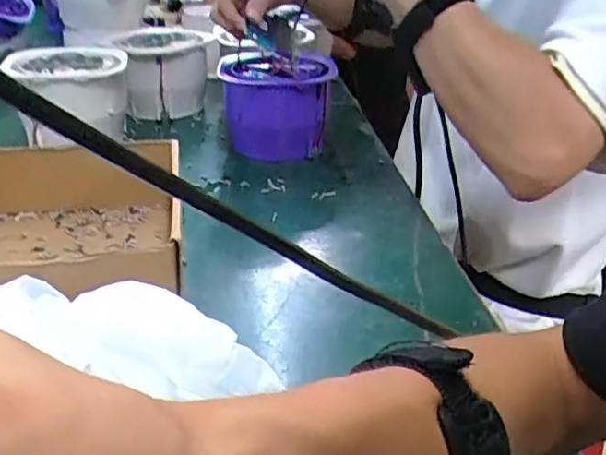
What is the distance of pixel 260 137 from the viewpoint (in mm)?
696

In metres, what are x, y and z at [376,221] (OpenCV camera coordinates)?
(0.070, -0.006, 0.564)

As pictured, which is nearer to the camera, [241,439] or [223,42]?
[241,439]

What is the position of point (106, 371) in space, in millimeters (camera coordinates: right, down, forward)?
(-112, 82, 340)

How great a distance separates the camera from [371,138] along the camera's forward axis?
0.752m

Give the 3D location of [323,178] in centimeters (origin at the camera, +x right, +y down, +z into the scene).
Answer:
(2.2, -5.3, 64.8)

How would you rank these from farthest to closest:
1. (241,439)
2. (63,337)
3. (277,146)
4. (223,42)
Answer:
(223,42) > (277,146) > (63,337) > (241,439)

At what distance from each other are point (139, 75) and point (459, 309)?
0.497 metres

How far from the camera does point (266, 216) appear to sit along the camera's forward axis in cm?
59.4

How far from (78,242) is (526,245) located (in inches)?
17.56

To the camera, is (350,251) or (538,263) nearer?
(350,251)

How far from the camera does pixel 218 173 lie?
65.0 cm

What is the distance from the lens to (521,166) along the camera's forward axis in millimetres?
448

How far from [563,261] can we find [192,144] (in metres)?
0.451

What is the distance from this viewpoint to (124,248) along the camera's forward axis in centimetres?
51.3

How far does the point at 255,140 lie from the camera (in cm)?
70.5

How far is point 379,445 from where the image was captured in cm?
16.7

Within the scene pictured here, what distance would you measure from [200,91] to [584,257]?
0.534 metres

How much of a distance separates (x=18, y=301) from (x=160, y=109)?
46.2cm

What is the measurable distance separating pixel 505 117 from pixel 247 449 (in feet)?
1.257

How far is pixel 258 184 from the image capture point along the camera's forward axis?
2.089 ft

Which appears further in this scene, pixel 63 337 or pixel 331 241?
pixel 331 241

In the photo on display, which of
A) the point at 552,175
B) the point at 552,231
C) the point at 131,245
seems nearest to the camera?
the point at 552,175
